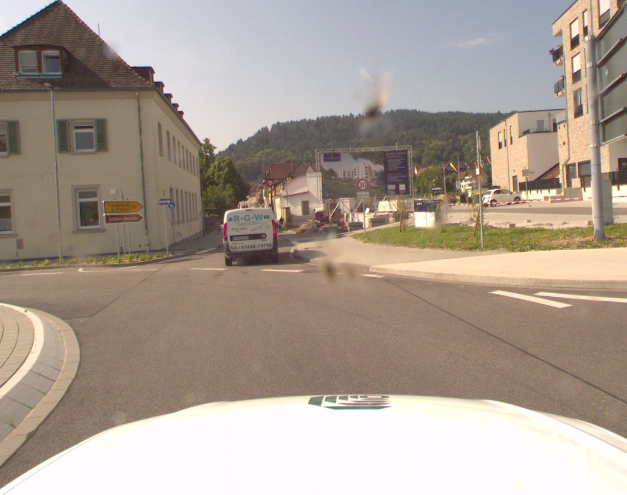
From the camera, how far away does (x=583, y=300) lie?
7231 millimetres

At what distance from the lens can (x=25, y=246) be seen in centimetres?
2614

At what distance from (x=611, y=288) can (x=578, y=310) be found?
5.81 feet

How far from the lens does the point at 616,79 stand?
1109 cm

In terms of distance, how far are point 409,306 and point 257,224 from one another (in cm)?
886

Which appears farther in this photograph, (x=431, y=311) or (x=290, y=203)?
(x=290, y=203)

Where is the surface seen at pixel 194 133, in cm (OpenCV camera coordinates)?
(-1021, -979, 4271)

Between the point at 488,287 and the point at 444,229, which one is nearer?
the point at 488,287

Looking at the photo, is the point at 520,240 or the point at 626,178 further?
the point at 626,178

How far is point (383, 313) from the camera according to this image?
23.7 ft

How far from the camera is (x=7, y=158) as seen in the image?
25.7m

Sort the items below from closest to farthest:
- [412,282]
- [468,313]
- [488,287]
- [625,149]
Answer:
[468,313], [488,287], [412,282], [625,149]

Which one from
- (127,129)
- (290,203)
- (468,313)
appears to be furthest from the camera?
(290,203)

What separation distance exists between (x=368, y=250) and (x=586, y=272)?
24.3 feet

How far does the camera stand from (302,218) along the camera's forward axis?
6177cm

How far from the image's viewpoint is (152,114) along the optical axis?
86.5 feet

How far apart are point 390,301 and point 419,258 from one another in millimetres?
4720

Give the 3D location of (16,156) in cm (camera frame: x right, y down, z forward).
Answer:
(-1503, -463, 2572)

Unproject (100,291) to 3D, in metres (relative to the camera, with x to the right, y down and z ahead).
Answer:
(-4.56, 0.90, 11.04)

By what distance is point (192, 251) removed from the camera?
2593cm

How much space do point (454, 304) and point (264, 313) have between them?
290cm

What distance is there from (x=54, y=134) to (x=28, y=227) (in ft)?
16.0

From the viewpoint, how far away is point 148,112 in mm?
26308
